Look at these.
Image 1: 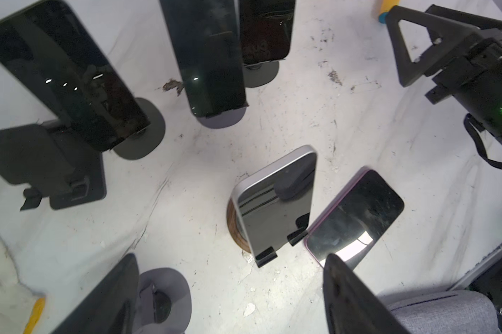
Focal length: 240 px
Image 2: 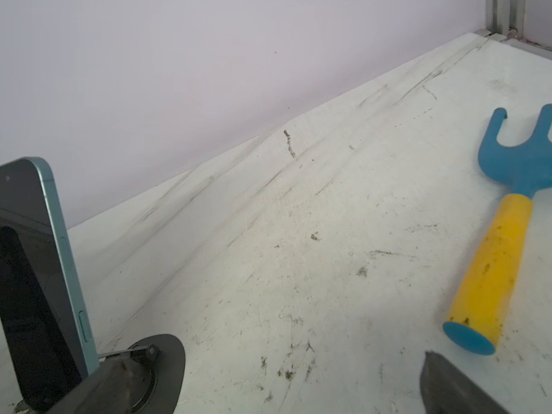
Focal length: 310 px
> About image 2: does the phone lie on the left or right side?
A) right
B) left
B
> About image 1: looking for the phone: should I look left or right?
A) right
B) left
A
